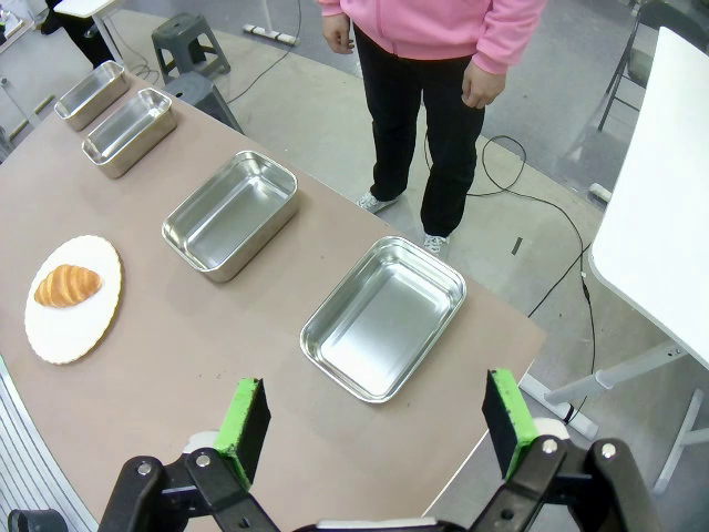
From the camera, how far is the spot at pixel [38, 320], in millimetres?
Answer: approx. 518 millimetres
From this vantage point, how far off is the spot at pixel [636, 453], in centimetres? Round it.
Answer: approx. 111 centimetres
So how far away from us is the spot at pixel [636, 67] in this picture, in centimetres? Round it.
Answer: approx. 146 centimetres
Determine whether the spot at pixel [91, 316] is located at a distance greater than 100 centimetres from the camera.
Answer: no
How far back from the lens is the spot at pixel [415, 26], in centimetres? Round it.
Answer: approx. 67 centimetres
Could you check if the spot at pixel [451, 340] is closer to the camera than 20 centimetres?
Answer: no
